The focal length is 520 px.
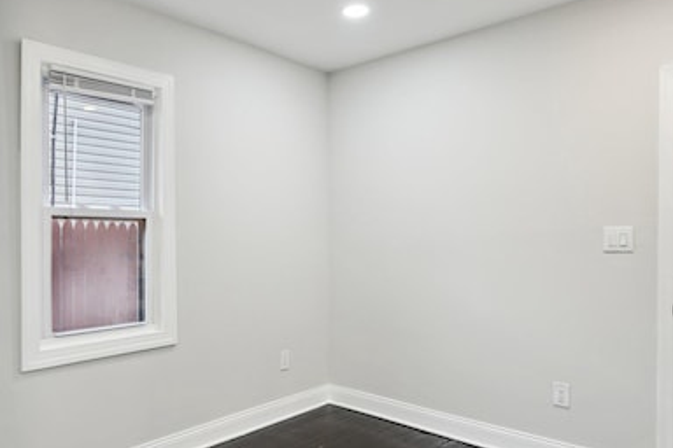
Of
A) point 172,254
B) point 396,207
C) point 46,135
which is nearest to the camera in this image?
point 46,135

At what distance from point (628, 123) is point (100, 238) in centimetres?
285

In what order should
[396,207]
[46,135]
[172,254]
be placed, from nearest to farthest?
[46,135] → [172,254] → [396,207]

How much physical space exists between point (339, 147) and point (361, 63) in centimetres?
62

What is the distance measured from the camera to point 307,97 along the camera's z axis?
13.1ft

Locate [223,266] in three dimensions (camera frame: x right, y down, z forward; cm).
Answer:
(-73, 28, 325)

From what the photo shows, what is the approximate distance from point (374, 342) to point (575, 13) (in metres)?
2.35

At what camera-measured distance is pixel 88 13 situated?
8.52 feet

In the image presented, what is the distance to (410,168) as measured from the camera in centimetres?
374

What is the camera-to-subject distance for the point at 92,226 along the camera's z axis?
2656 millimetres

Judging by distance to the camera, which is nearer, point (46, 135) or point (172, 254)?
point (46, 135)

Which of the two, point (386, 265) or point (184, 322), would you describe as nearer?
point (184, 322)

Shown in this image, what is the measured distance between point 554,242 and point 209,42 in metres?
2.36

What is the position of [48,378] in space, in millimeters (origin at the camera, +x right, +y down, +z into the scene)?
(-1403, 754, 2298)

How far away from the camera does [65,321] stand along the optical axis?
251 centimetres

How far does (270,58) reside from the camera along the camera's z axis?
3681mm

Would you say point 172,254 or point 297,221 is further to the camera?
point 297,221

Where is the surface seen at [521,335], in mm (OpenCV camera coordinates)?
(1070, 674, 3277)

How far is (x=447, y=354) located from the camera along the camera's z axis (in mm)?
3531

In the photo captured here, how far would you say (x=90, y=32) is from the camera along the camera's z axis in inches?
102

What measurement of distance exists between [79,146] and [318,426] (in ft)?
7.78

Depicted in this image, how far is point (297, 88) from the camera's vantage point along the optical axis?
3901 millimetres

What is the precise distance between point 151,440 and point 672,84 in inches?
128
